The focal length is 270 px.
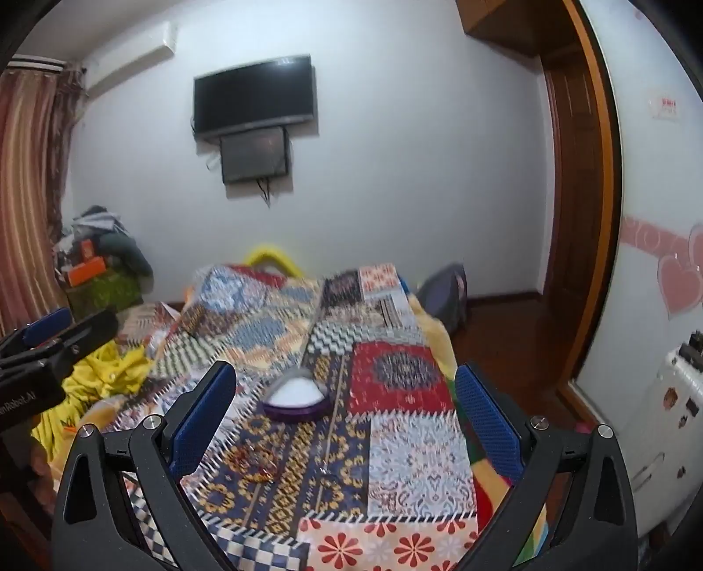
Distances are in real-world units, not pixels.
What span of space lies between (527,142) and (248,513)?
2.26 m

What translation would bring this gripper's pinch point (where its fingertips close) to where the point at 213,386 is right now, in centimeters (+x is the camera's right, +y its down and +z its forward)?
(-4.9, 0.0, -4.0)

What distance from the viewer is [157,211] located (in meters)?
1.43

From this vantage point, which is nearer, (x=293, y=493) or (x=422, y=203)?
(x=293, y=493)

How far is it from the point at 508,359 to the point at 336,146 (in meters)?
1.54

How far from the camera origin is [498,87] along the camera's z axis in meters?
1.24

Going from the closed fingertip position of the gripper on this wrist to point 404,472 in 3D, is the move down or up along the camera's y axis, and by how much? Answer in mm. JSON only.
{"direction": "down", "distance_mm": 166}

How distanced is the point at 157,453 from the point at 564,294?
2.19 metres

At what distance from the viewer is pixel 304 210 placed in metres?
1.53

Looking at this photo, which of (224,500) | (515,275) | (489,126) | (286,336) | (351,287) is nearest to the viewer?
(224,500)

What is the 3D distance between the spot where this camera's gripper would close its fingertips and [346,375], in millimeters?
324

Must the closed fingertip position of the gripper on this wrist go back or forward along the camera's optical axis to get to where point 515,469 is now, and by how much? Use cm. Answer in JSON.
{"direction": "back", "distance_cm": 7.3}

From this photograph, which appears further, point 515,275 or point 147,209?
point 515,275

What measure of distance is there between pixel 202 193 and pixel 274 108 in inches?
26.25

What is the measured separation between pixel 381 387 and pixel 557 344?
1.61 m

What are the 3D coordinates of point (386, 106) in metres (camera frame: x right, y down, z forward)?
(0.261, -1.075, 1.316)

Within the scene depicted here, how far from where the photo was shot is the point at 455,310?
1.49 metres

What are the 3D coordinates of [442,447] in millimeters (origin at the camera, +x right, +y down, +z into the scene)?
(121, 190, 271)

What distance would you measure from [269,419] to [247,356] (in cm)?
16.3

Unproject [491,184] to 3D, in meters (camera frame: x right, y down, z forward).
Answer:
(0.991, -0.702, 1.512)

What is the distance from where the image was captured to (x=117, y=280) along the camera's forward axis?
4.275 ft

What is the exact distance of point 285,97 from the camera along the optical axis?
47.43 inches

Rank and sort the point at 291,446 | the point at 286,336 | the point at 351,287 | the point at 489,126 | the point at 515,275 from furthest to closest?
the point at 515,275
the point at 489,126
the point at 351,287
the point at 286,336
the point at 291,446

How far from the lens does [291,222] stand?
5.076 feet

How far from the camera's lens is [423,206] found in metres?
1.55

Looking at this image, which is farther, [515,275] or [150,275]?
[515,275]

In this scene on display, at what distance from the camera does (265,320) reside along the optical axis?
594 millimetres
